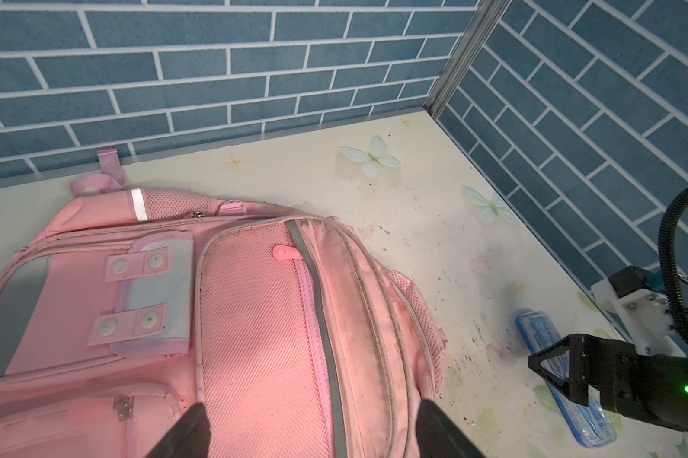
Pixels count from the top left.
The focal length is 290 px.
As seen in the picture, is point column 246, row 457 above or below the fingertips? below
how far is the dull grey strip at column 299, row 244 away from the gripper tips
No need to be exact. 215 mm
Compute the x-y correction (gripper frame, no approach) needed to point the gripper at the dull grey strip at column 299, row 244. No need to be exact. 8 mm left, 48 mm down
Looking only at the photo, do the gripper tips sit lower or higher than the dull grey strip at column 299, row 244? lower
